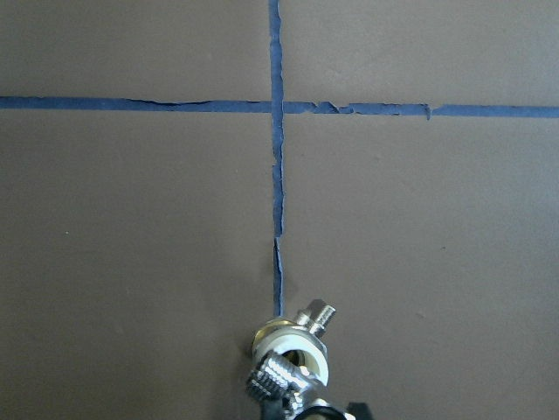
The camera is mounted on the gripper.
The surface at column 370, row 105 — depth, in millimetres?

Roughly 334 millimetres from the viewpoint.

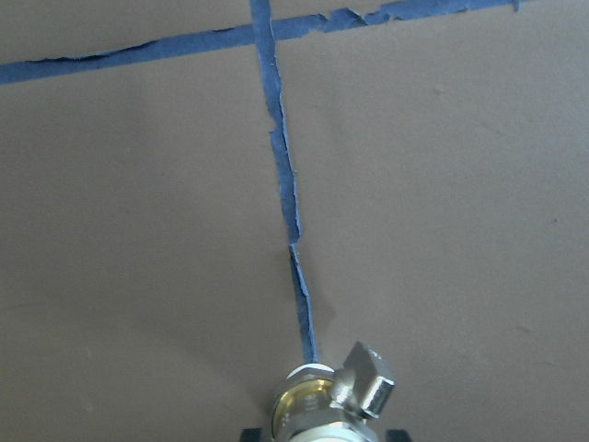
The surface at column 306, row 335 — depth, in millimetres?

Roughly 216 millimetres from the viewpoint.

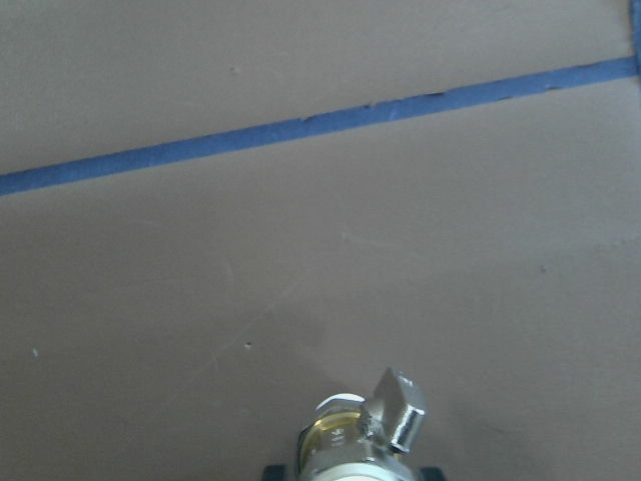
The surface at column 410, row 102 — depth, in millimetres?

Roughly 227 millimetres from the viewpoint.

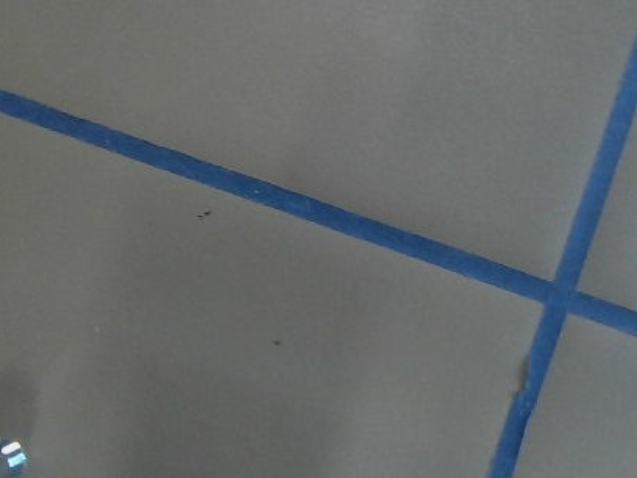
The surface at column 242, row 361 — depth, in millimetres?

Roughly 324 millimetres from the viewpoint.

